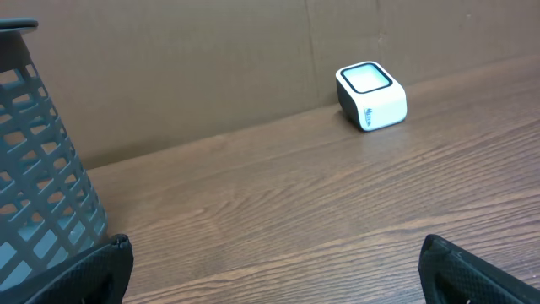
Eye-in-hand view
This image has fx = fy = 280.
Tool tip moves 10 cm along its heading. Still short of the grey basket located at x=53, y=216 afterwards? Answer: Yep
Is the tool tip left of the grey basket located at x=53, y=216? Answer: Nope
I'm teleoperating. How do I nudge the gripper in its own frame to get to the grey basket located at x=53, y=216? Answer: Left by 20.6 cm, down by 9.5 cm, forward by 13.3 cm
